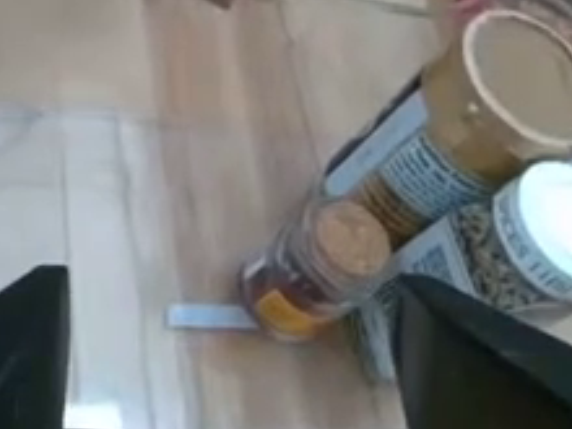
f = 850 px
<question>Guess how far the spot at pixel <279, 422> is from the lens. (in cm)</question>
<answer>Approx. 33 cm</answer>
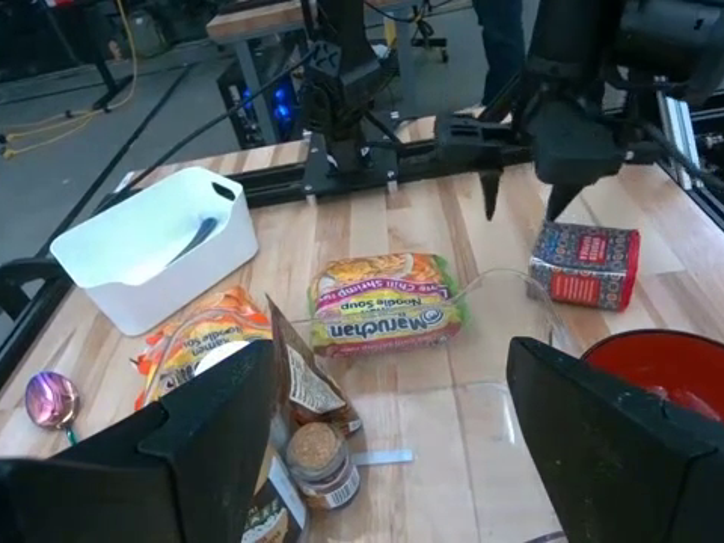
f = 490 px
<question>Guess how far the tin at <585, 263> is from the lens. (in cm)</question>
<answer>Approx. 41 cm</answer>
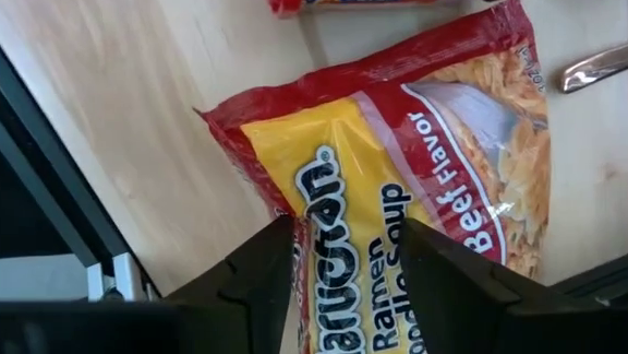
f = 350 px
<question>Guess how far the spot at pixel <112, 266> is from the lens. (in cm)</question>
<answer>Approx. 15 cm</answer>
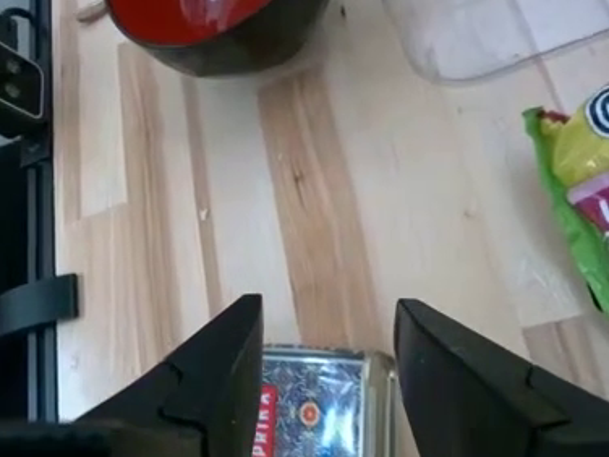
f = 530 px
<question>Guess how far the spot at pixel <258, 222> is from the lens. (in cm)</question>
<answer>Approx. 26 cm</answer>
